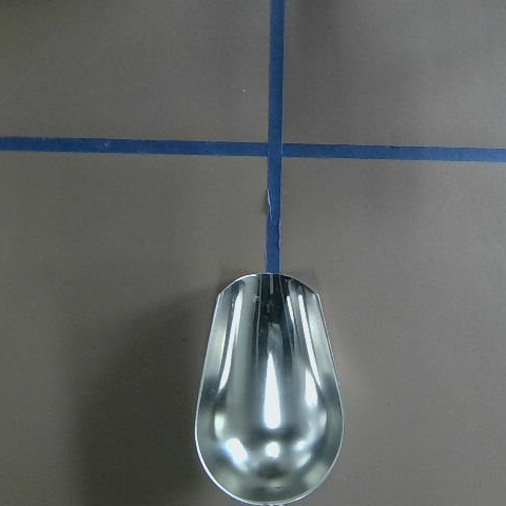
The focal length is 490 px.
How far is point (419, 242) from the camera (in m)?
0.356
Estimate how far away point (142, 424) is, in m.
0.349
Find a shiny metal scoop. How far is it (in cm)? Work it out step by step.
Location: (269, 421)
Endpoints: (200, 389), (338, 389)
Apparent size = 338 - 200 = 138 px
Physical size ≈ 9.2 cm
Distance = focal length · physical size / apparent size = 490 · 9.2 / 138 = 32.7 cm
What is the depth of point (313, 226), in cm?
35.2
